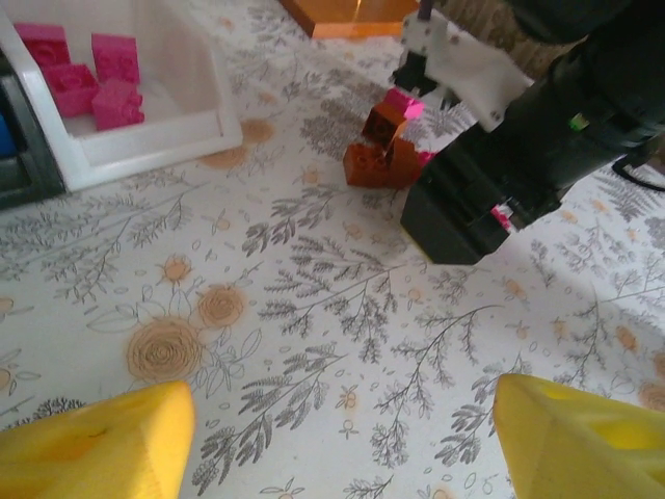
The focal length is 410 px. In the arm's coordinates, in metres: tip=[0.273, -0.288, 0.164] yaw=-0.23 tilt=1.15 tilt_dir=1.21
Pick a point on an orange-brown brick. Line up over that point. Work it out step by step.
Orange-brown brick: at (387, 124)
Going straight down, the gripper lands at: (264, 492)
Error right in the picture ≈ 0.078 m
Error up in the picture ≈ 0.294 m
Picture right, in the arm's axes = (cos(yaw), sin(yaw)) = (cos(-0.23), sin(-0.23)) = (0.974, -0.228)
Picture up, in the arm's axes = (-sin(yaw), cos(yaw)) = (0.228, 0.974)
Move = error right * picture right + error up * picture up = 0.078 * (0.974, -0.228) + 0.294 * (0.228, 0.974) = (0.143, 0.269) m
New position = tip + move = (0.273, -0.288) + (0.143, 0.269) = (0.416, -0.019) m
Length of the move = sqrt(0.143^2 + 0.269^2) = 0.305 m
Lined up before moving (within 0.02 m)? 0.305 >= 0.02, so no
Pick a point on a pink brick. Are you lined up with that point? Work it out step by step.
Pink brick: at (73, 83)
Going straight down, the gripper lands at: (264, 492)
Error right in the picture ≈ -0.173 m
Error up in the picture ≈ 0.253 m
Picture right, in the arm's axes = (cos(yaw), sin(yaw)) = (cos(-0.23), sin(-0.23)) = (0.974, -0.228)
Picture up, in the arm's axes = (-sin(yaw), cos(yaw)) = (0.228, 0.974)
Move = error right * picture right + error up * picture up = -0.173 * (0.974, -0.228) + 0.253 * (0.228, 0.974) = (-0.111, 0.286) m
New position = tip + move = (0.273, -0.288) + (-0.111, 0.286) = (0.162, -0.002) m
Length of the move = sqrt((-0.111)^2 + 0.286^2) = 0.307 m
Lined up (within 0.02 m)? 0.307 >= 0.02, so no
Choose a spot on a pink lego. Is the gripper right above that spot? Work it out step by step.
Pink lego: at (45, 41)
Going straight down, the gripper lands at: (264, 492)
Error right in the picture ≈ -0.199 m
Error up in the picture ≈ 0.279 m
Picture right, in the arm's axes = (cos(yaw), sin(yaw)) = (cos(-0.23), sin(-0.23)) = (0.974, -0.228)
Picture up, in the arm's axes = (-sin(yaw), cos(yaw)) = (0.228, 0.974)
Move = error right * picture right + error up * picture up = -0.199 * (0.974, -0.228) + 0.279 * (0.228, 0.974) = (-0.130, 0.317) m
New position = tip + move = (0.273, -0.288) + (-0.130, 0.317) = (0.143, 0.029) m
Length of the move = sqrt((-0.130)^2 + 0.317^2) = 0.343 m
Lined up (within 0.02 m)? 0.343 >= 0.02, so no
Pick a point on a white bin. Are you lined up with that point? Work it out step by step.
White bin: at (190, 122)
Going straight down, the gripper lands at: (264, 492)
Error right in the picture ≈ -0.080 m
Error up in the picture ≈ 0.212 m
Picture right, in the arm's axes = (cos(yaw), sin(yaw)) = (cos(-0.23), sin(-0.23)) = (0.974, -0.228)
Picture up, in the arm's axes = (-sin(yaw), cos(yaw)) = (0.228, 0.974)
Move = error right * picture right + error up * picture up = -0.080 * (0.974, -0.228) + 0.212 * (0.228, 0.974) = (-0.030, 0.225) m
New position = tip + move = (0.273, -0.288) + (-0.030, 0.225) = (0.243, -0.063) m
Length of the move = sqrt((-0.030)^2 + 0.225^2) = 0.227 m
Lined up (within 0.02 m)? 0.227 >= 0.02, so no
